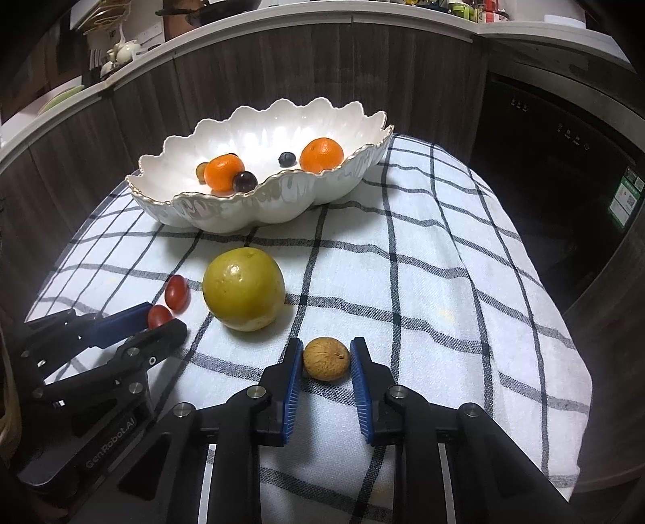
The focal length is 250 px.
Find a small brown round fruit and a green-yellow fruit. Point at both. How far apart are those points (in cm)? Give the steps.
Small brown round fruit: pixel (325, 357), depth ~ 11.0 cm
Green-yellow fruit: pixel (242, 286), depth ~ 11.8 cm
Difference across the image ~ 5.2 cm
Depth difference = 11.8 - 11.0 = 0.8 cm
Distance = sqrt(difference across the image**2 + depth difference**2) = sqrt(5.2**2 + 0.8**2) = 5.3 cm
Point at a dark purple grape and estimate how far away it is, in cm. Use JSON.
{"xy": [245, 181], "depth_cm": 21.7}
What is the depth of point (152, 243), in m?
0.21
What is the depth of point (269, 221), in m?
0.17
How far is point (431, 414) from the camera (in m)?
0.06
